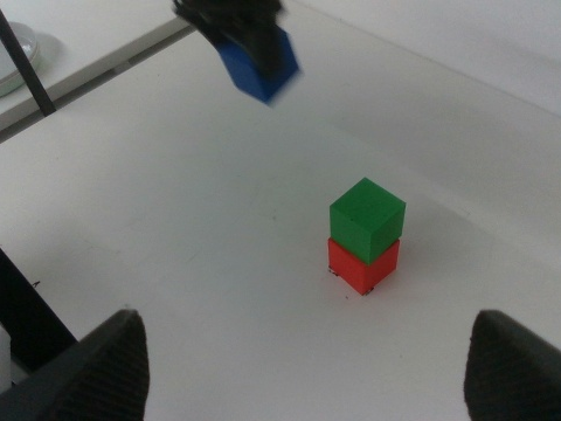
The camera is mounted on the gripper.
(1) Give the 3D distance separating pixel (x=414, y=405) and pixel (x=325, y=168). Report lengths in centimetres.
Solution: Approximately 29.0 cm.
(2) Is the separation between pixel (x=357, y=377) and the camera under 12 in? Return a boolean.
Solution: false
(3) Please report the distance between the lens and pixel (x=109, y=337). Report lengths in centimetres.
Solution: Depth: 9.9 cm.
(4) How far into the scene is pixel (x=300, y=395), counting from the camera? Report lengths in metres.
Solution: Roughly 0.478 m from the viewpoint.
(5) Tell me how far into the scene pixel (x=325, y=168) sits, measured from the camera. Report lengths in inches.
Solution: It's about 25.3 in away.
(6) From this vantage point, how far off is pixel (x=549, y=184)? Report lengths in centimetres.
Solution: 59.9 cm from the camera.
